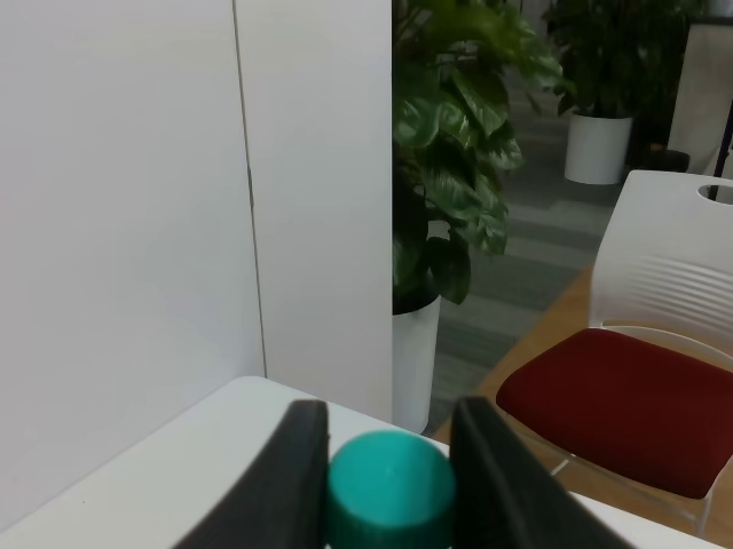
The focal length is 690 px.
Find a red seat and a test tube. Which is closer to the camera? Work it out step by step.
Red seat: at (631, 400), depth ≈ 127.1 cm
Test tube: at (387, 491), depth ≈ 10.7 cm
Compare the depths: 10.7 < 127.1
Closer to the camera: test tube
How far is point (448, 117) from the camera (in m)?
1.289
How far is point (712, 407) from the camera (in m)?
1.254
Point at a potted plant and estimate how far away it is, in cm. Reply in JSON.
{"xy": [457, 172], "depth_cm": 143.8}
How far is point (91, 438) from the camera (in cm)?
64.3
